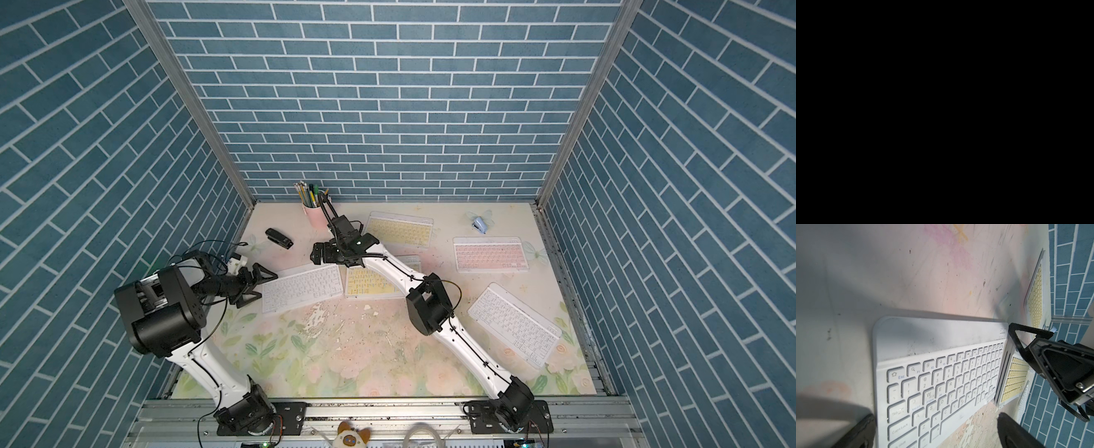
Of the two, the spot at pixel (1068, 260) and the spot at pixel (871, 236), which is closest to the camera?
the spot at pixel (871, 236)
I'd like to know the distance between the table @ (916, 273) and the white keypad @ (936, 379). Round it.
Somewhere around 9 cm.
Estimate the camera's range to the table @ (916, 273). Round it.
Around 10 cm.
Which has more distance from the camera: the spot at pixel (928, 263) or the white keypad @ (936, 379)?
It's the white keypad @ (936, 379).
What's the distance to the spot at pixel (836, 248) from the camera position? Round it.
That's 6 cm.
